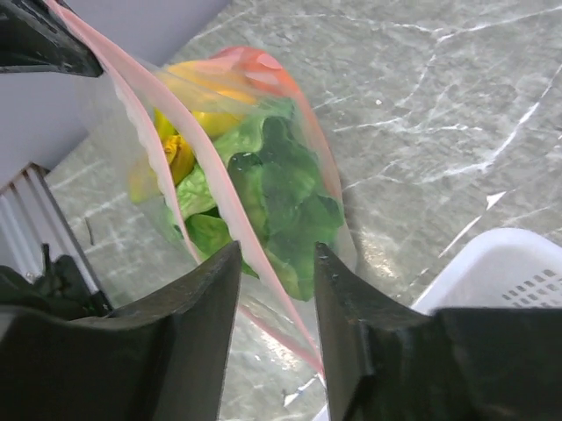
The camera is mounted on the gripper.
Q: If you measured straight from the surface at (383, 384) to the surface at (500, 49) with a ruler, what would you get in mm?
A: ~487 mm
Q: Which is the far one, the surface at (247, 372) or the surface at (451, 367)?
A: The surface at (247, 372) sits farther back.
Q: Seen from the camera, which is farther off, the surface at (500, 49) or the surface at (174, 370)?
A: The surface at (500, 49).
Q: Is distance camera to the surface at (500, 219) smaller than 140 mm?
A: no
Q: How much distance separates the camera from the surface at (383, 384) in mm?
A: Looks like 51 mm.
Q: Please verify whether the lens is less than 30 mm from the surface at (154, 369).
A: no
